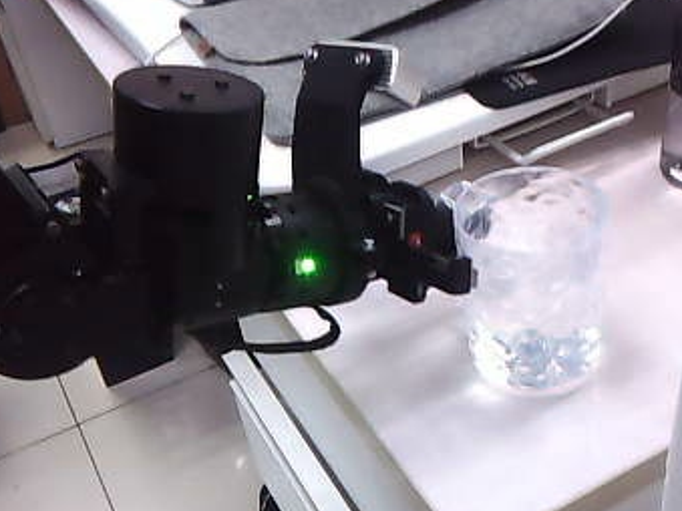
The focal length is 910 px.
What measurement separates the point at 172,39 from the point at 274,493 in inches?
16.78

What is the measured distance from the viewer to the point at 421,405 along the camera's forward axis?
0.49 meters

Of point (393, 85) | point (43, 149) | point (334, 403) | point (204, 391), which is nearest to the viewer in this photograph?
point (393, 85)

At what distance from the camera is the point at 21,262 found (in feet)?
1.20

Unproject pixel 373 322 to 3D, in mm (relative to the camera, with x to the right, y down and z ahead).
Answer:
(19, 40, 546)

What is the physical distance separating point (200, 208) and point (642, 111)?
43.6cm

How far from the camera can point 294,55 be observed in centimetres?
68.3

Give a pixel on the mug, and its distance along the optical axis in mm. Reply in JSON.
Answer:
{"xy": [536, 282], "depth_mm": 435}

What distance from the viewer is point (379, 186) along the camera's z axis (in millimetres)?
475

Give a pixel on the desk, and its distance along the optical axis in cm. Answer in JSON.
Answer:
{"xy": [610, 395], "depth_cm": 47.2}

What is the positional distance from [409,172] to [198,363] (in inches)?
44.01

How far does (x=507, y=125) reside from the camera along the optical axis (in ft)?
2.05

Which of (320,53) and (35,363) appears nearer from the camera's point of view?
(35,363)

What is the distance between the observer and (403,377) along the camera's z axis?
505 mm

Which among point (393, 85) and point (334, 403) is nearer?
point (393, 85)

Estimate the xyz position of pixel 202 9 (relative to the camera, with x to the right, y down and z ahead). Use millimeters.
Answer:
(-110, -197, 757)

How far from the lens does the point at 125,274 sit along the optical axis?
38.2 cm

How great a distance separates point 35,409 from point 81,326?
4.385ft

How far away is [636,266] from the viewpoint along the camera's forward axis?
55.2 cm
